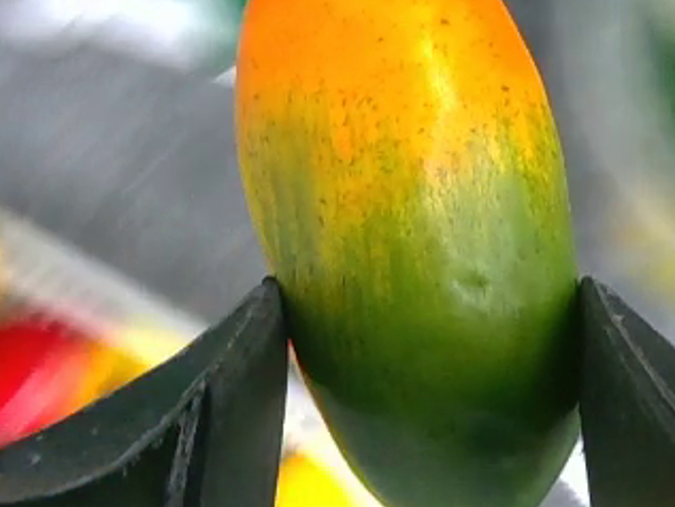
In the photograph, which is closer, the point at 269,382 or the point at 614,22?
the point at 269,382

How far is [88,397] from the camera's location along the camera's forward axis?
0.44m

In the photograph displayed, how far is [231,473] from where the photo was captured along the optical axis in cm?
10.7

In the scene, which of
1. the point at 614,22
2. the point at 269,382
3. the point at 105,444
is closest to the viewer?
the point at 105,444

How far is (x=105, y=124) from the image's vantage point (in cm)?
49.2

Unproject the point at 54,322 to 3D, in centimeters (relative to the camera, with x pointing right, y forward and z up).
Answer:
(-14.2, 44.8, -3.4)

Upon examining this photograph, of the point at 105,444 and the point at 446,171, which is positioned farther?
the point at 446,171

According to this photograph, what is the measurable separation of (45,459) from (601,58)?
0.43m

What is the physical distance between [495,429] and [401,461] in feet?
0.06

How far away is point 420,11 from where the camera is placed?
0.401ft

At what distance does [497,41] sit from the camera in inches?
4.96

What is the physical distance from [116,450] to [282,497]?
36.5 cm

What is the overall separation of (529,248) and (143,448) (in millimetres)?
67

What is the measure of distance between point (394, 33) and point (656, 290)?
38.3cm

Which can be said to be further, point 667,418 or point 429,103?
point 429,103

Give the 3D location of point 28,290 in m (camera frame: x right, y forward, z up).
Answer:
(-0.143, 0.413, -0.017)

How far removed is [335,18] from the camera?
125 millimetres

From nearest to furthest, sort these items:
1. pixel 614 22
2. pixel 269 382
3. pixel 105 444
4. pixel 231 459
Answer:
pixel 105 444
pixel 231 459
pixel 269 382
pixel 614 22

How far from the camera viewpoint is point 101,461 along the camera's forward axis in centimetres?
7.9

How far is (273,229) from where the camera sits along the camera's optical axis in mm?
138

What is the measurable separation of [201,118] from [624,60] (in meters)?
0.24

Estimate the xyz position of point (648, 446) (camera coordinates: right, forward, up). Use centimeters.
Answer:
(3.6, 9.5, -2.3)

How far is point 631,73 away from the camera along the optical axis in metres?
0.45
